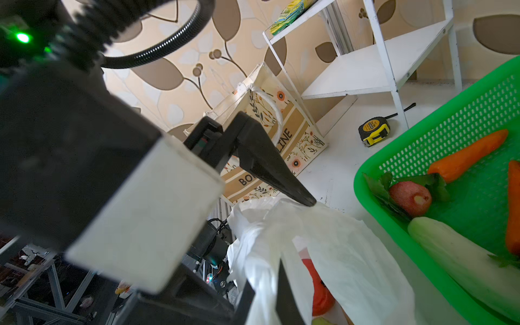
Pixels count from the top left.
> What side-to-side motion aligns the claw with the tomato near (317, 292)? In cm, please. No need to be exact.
right by 2 cm
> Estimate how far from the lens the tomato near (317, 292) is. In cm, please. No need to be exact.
7 cm
